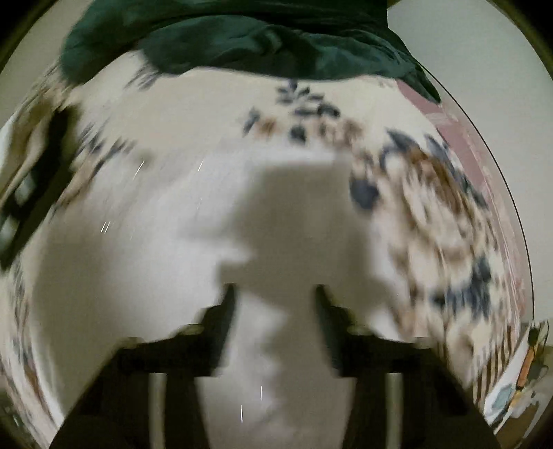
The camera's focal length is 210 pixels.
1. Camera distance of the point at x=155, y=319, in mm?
Approximately 92 mm
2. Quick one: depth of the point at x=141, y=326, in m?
Approximately 0.089 m
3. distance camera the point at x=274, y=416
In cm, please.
Approximately 7.9 cm
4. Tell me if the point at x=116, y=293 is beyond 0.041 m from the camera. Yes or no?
Yes
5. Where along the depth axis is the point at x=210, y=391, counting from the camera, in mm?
Approximately 80 mm
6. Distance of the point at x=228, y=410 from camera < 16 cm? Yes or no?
Yes
